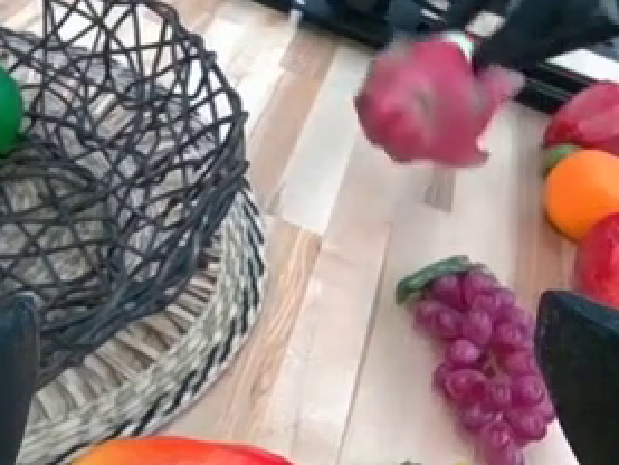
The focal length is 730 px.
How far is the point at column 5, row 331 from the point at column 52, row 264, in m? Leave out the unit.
0.32
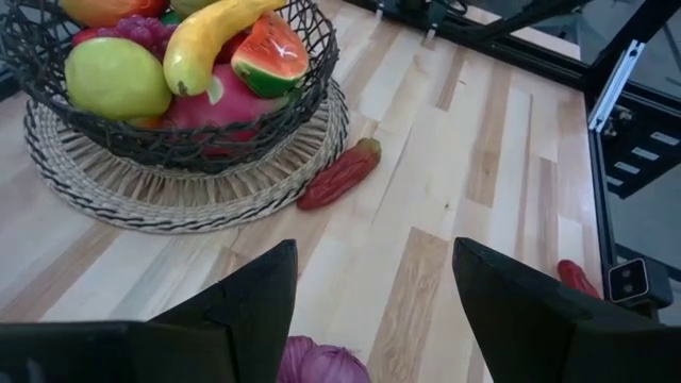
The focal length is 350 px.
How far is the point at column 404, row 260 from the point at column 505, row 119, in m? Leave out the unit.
0.33
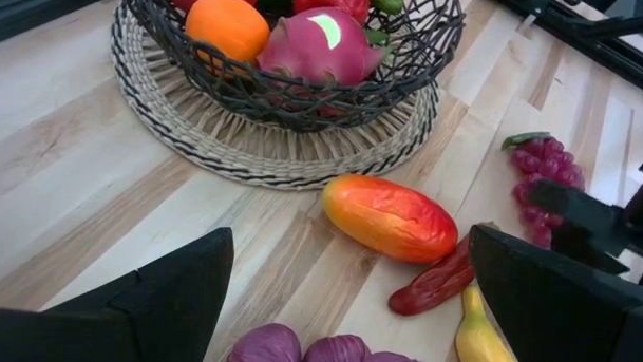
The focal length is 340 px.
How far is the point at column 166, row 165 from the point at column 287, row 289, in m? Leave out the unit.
0.15
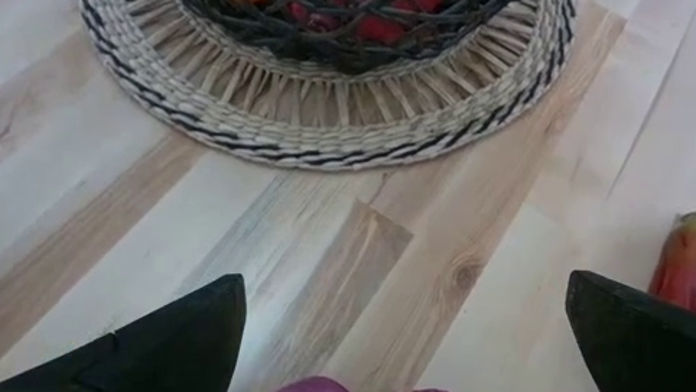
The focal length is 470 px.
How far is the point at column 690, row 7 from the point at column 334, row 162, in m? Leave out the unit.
0.34
